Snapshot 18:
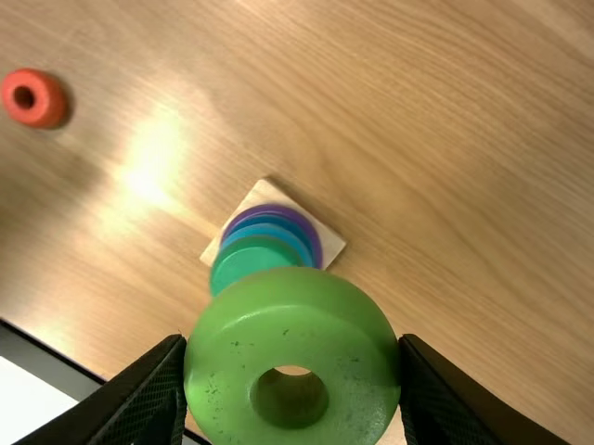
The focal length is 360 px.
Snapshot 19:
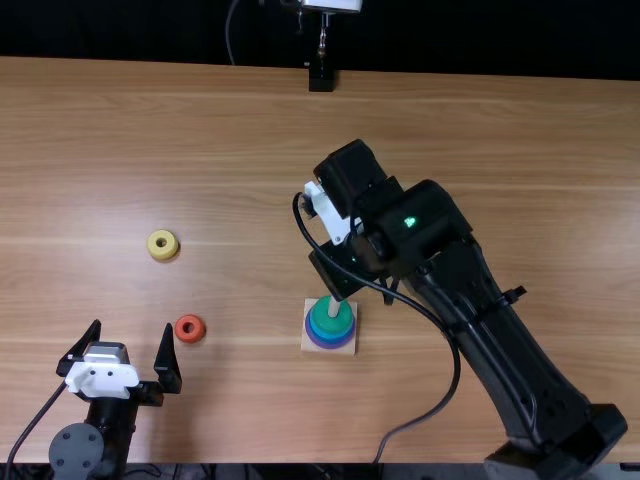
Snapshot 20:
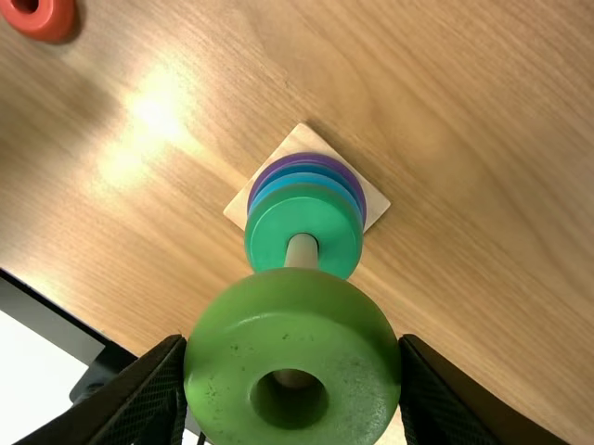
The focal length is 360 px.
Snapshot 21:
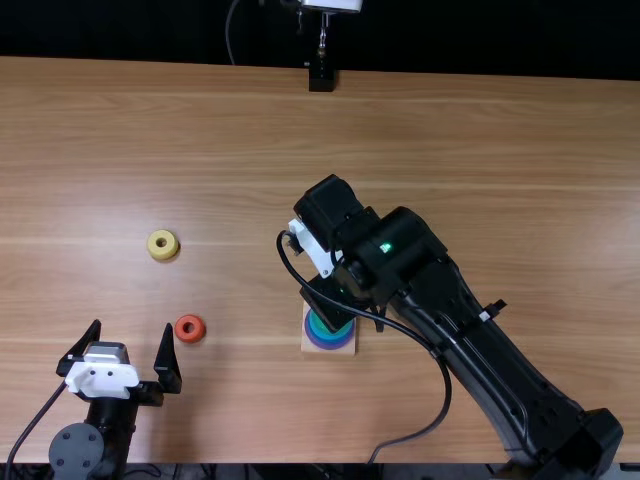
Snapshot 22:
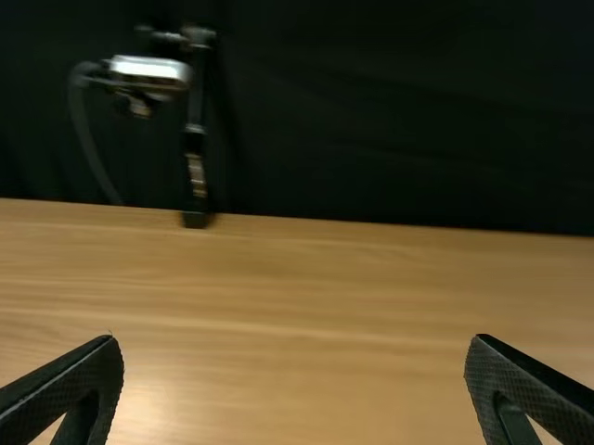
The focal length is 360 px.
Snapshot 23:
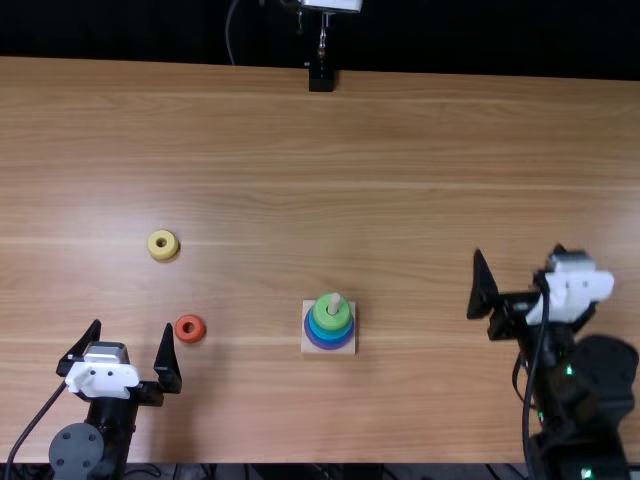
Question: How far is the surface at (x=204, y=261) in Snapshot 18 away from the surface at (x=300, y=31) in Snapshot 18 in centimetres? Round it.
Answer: 19 cm

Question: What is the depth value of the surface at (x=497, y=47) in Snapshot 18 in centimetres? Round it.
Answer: 26 cm

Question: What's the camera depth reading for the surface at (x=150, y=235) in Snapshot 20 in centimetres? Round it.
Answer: 28 cm

